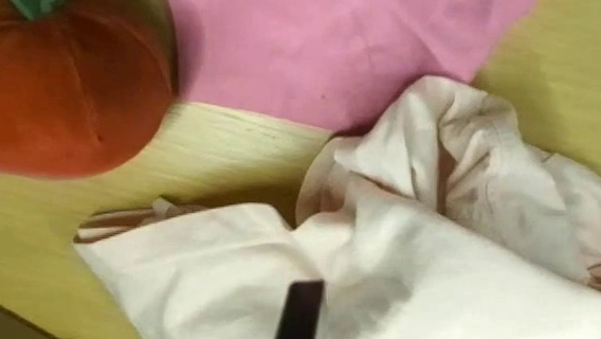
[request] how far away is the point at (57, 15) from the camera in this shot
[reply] I'd estimate 0.287 metres.
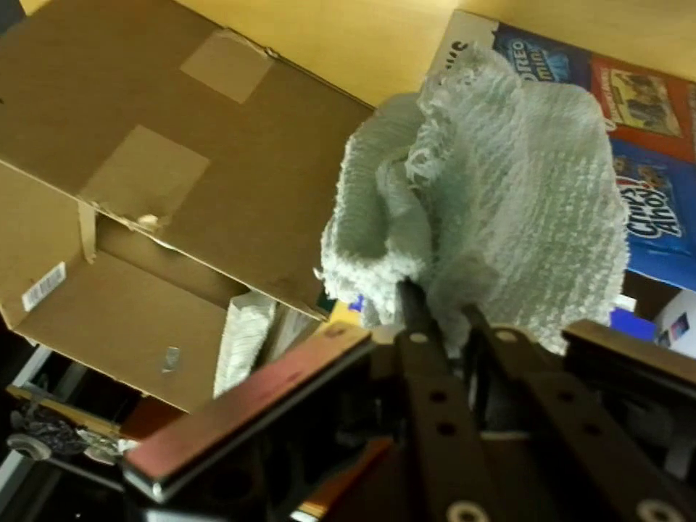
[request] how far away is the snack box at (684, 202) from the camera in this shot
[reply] I'd estimate 0.362 metres.
